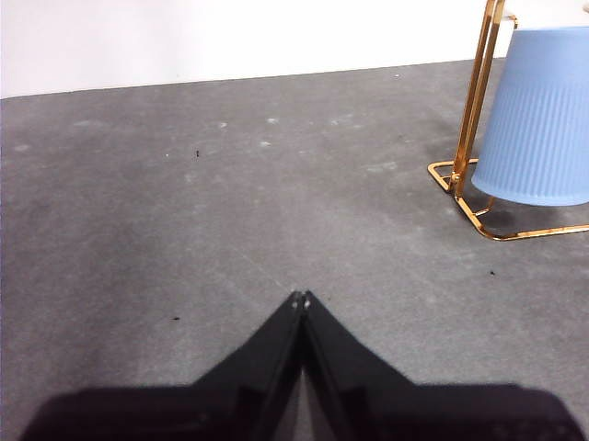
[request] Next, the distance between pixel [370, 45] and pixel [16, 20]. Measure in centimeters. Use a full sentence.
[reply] The vector from pixel [370, 45] to pixel [16, 20] has a length of 53.2cm.
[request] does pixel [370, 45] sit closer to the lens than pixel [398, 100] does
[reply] no
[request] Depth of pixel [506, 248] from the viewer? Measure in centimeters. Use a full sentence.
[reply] From the viewpoint of this photo, pixel [506, 248] is 31.8cm away.
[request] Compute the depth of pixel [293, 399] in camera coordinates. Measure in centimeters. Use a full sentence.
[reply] The camera is separated from pixel [293, 399] by 12.1cm.
